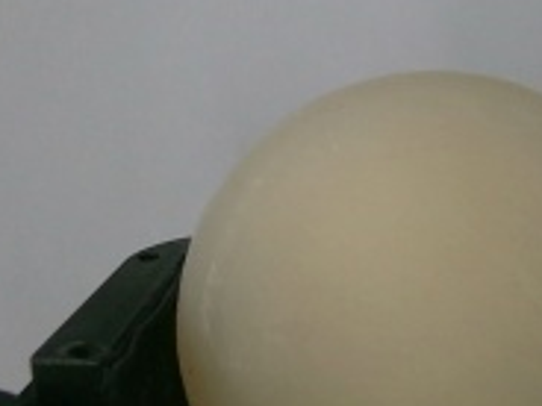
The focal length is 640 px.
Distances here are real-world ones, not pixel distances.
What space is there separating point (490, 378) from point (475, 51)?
10.1 centimetres

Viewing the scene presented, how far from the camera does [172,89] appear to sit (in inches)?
6.28

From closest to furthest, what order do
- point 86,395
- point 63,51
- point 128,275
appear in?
point 86,395
point 128,275
point 63,51

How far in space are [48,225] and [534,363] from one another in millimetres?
123

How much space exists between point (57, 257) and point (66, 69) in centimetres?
4.7

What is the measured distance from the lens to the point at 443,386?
6.7cm

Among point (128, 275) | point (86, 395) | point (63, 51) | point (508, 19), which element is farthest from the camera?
point (63, 51)

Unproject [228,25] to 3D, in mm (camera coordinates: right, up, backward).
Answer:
(-10, 43, -160)

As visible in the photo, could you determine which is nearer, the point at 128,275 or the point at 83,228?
the point at 128,275

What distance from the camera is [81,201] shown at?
0.519ft

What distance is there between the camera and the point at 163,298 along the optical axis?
0.080 m

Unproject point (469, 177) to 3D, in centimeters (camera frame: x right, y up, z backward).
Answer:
(2.2, 0.3, -6.9)

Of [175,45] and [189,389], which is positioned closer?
[189,389]

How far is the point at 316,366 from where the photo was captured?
0.071 m

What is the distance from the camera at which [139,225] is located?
0.154 metres

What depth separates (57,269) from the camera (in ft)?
0.511

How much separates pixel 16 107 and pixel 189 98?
43 mm

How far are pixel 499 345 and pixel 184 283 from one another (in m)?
0.039

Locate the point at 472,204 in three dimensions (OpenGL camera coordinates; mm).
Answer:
(22, 0, -68)

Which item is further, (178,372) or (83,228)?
(83,228)

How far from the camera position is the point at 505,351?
66mm

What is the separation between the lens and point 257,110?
0.506 ft

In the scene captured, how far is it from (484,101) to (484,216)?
15 mm
